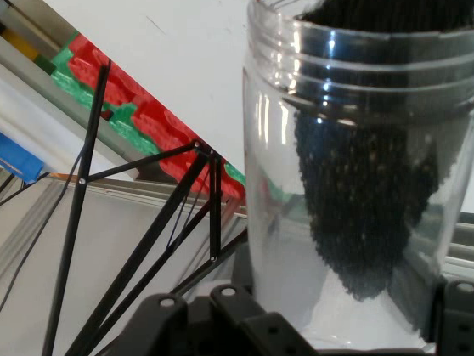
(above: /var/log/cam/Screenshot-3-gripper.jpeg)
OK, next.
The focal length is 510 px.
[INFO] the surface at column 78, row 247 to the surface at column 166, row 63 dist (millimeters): 1610
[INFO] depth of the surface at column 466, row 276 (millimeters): 654
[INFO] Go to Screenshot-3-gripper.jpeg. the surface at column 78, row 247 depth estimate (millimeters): 2027
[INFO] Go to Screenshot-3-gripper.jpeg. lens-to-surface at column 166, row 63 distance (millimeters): 568
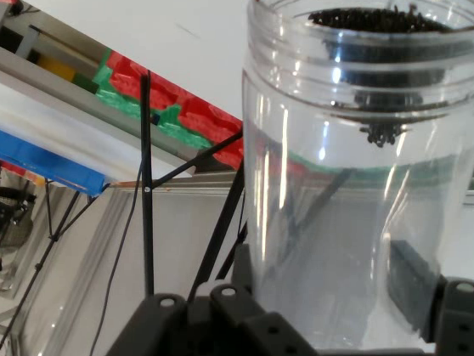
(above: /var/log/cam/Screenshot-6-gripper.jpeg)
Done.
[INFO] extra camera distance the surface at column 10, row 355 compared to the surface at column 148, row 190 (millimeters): 3047
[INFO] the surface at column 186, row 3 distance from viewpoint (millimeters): 468
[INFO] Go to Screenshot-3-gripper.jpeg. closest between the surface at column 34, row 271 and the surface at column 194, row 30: surface at column 194, row 30
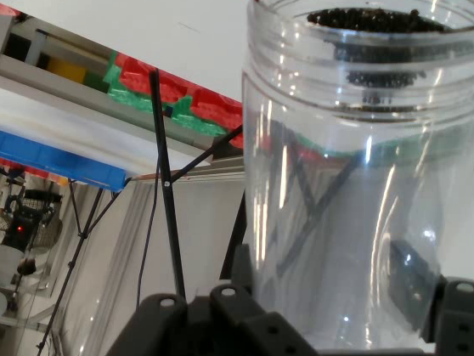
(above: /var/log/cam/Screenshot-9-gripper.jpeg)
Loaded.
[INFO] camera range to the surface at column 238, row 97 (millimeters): 719
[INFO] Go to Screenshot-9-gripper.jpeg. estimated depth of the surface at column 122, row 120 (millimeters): 1231
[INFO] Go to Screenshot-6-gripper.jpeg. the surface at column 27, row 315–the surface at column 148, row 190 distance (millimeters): 3667
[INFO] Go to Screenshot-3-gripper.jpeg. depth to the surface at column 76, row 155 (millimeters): 1425
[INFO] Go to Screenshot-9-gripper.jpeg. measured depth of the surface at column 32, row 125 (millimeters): 1591
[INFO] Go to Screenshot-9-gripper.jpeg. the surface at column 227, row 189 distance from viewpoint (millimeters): 1850
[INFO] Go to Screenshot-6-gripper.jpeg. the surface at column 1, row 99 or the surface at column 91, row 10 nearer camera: surface at column 91, row 10
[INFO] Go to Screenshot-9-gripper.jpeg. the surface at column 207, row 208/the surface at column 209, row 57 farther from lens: surface at column 207, row 208
